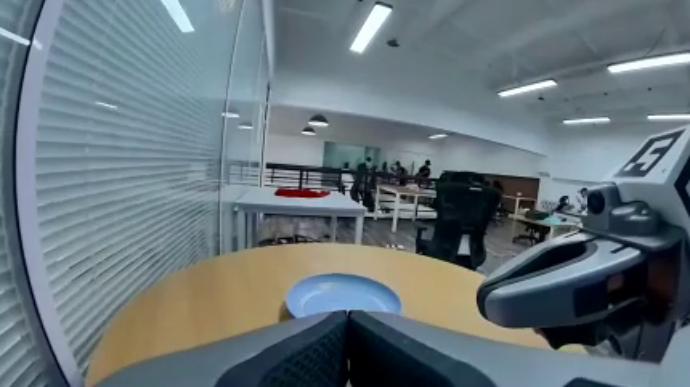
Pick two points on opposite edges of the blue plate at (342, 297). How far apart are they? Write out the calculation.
Physical span ≈ 25.0 cm
Edge pixels: (285, 296), (395, 292)
Span in pixels = √((395 - 285)² + (296 - 292)²) = 110 px
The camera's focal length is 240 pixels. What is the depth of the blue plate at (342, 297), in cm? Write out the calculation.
Depth = focal length × physical span / span in pixels = 240 × 25.0 / 110 = 54.5 cm
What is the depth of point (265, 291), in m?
0.546
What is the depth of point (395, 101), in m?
4.880
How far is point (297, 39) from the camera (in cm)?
411.2
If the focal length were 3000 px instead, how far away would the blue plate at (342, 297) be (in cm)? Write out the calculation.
Depth = focal length × physical span / span in pixels = 3000 × 25.0 / 110 = 681.8 cm
